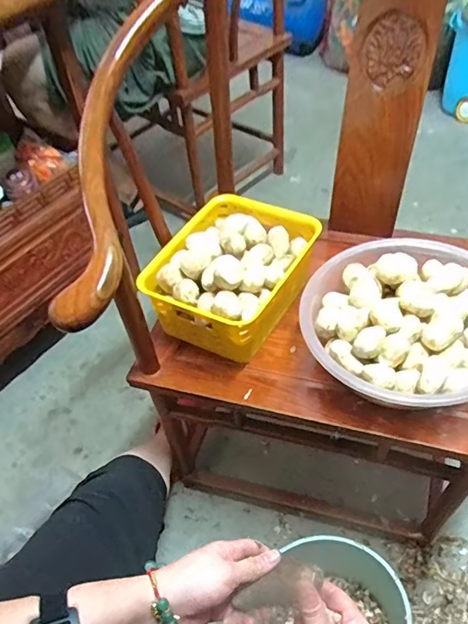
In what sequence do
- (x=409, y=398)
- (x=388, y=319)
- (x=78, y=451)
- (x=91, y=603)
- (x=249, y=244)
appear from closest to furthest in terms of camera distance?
(x=91, y=603) < (x=409, y=398) < (x=388, y=319) < (x=249, y=244) < (x=78, y=451)

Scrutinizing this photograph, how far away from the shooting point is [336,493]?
1.00 m

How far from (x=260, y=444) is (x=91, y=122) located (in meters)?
0.69

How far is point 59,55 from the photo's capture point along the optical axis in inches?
46.30

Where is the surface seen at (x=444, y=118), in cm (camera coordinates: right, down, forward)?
(79.2, -65.4, 199.8)

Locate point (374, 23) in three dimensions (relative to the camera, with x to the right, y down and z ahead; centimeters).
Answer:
(20.2, -37.8, 80.3)

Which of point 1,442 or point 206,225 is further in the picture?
point 1,442

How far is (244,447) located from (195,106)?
89.1 cm

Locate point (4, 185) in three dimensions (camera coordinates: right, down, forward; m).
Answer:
(-0.492, -0.237, 1.146)

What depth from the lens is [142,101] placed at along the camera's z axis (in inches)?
52.93

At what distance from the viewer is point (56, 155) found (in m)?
1.19

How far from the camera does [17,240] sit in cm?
110.0

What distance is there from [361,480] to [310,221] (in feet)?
1.86

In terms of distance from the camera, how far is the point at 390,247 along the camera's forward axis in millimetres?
755

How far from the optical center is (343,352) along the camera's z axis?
2.032 ft

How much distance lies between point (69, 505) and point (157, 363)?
0.826 ft

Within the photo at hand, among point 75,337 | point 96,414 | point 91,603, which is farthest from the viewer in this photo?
point 75,337

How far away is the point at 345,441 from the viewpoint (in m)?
0.70

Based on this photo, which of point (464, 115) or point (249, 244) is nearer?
point (249, 244)

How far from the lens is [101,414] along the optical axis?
3.822 feet

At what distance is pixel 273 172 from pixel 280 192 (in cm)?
6.5

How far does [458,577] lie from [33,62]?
1470mm

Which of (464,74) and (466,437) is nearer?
(466,437)
